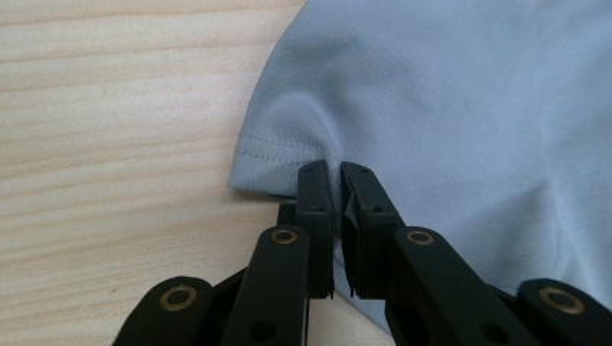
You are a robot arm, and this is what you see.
Operator: how far away is pixel (186, 147) from the camera in this shot
Robot: ~4.4 in
Operator: Let me know the depth of pixel (191, 43).
Robot: ~4.6 in
Operator: Guess how far pixel (80, 120) is from the lens.
Robot: ~4.3 in
Operator: Distance of pixel (523, 150) from the lens?
Robot: ~4.5 in
Operator: Distance of pixel (68, 38) from the lens?
Robot: ~4.4 in
Operator: distance from camera to pixel (580, 22)?
Robot: ~5.1 in
